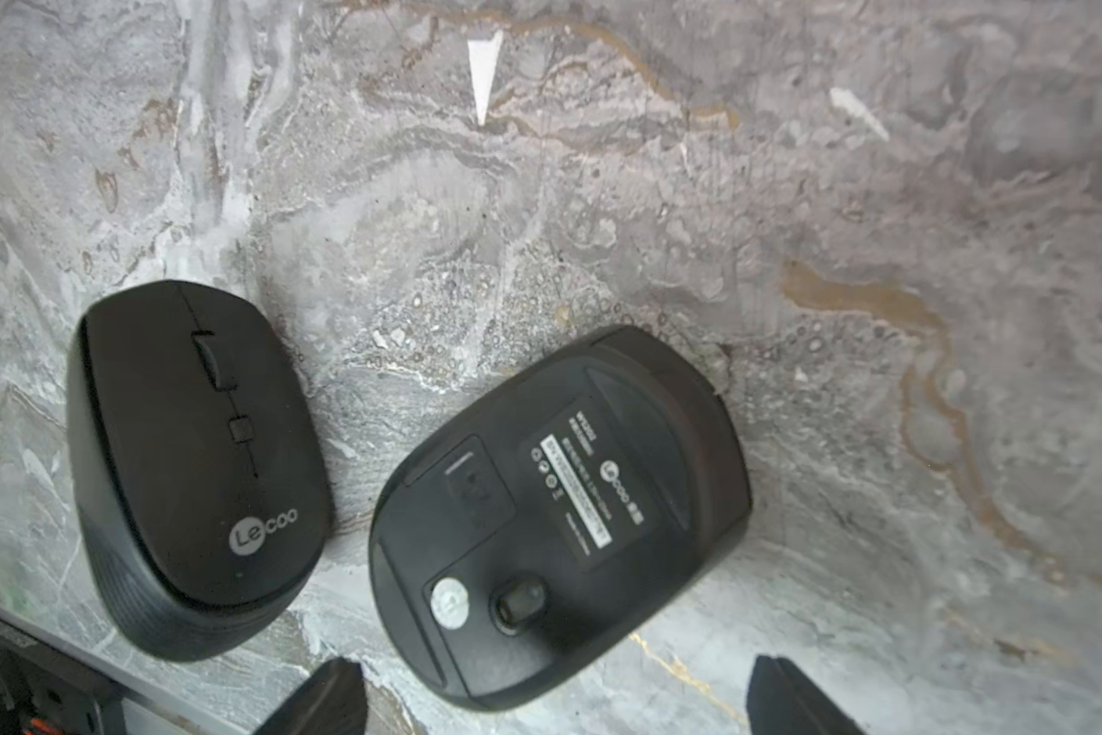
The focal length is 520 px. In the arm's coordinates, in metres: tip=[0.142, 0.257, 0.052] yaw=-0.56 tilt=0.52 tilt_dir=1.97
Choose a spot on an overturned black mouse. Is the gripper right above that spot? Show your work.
Overturned black mouse: at (560, 516)
Going straight down, the gripper lands at: (589, 647)
Error right in the image: about -0.008 m
Error up in the image: about 0.024 m
Image right, in the arm's axes = (cos(yaw), sin(yaw)) = (cos(-0.56), sin(-0.56)) = (0.847, -0.531)
Image up, in the arm's axes = (-sin(yaw), cos(yaw)) = (0.531, 0.847)
Move = error right * image right + error up * image up = -0.008 * (0.847, -0.531) + 0.024 * (0.531, 0.847) = (0.006, 0.025) m
New position = tip + move = (0.142, 0.257) + (0.006, 0.025) = (0.148, 0.282) m
Distance to move = sqrt(0.006^2 + 0.025^2) = 0.026 m
Lined up (within 0.02 m)? 0.026 >= 0.02, so no
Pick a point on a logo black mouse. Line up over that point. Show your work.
Logo black mouse: at (199, 470)
Going straight down, the gripper lands at: (589, 647)
Error right in the image: about -0.104 m
Error up in the image: about 0.022 m
Image right, in the arm's axes = (cos(yaw), sin(yaw)) = (cos(-0.56), sin(-0.56)) = (0.847, -0.531)
Image up, in the arm's axes = (-sin(yaw), cos(yaw)) = (0.531, 0.847)
Move = error right * image right + error up * image up = -0.104 * (0.847, -0.531) + 0.022 * (0.531, 0.847) = (-0.076, 0.074) m
New position = tip + move = (0.142, 0.257) + (-0.076, 0.074) = (0.066, 0.331) m
Distance to move = sqrt((-0.076)^2 + 0.074^2) = 0.106 m
Lined up already (within 0.02 m)? 0.106 >= 0.02, so no
